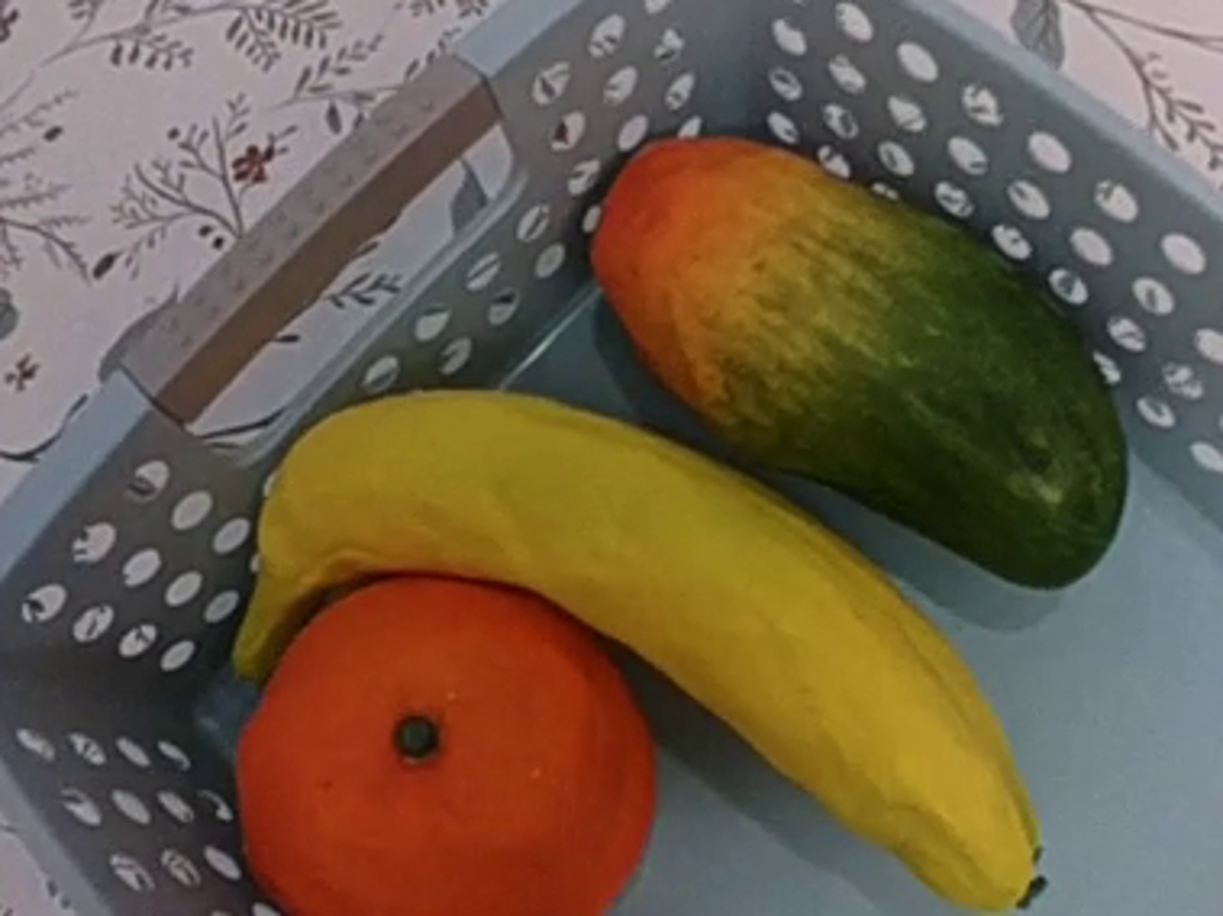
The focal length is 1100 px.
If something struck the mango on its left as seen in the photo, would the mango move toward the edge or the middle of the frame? the edge
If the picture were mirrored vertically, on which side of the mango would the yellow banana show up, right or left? left
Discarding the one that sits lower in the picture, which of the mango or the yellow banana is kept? the mango
